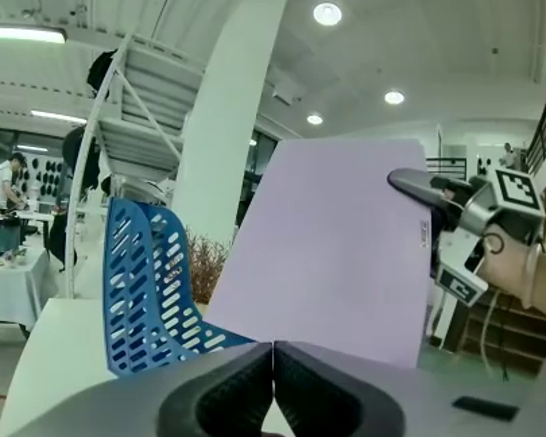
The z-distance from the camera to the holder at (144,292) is 24 cm.
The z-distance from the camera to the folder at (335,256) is 22 cm.
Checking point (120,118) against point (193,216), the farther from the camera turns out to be point (120,118).
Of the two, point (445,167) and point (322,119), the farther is point (322,119).
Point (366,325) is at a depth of 18 cm.
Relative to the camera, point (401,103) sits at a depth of 534 cm.
